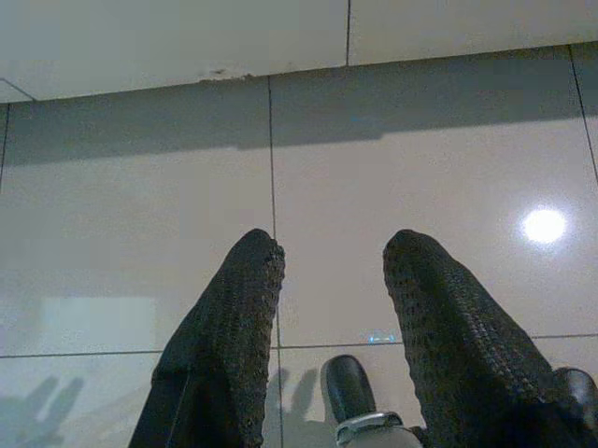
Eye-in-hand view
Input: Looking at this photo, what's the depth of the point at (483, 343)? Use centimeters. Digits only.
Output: 6.1
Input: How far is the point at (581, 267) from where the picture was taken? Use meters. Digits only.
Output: 0.625
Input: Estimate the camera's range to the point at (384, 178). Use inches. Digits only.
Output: 27.5
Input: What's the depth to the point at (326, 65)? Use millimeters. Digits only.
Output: 653
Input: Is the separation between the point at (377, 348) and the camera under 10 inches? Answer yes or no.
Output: No
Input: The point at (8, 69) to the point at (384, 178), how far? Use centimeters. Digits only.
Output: 67.7
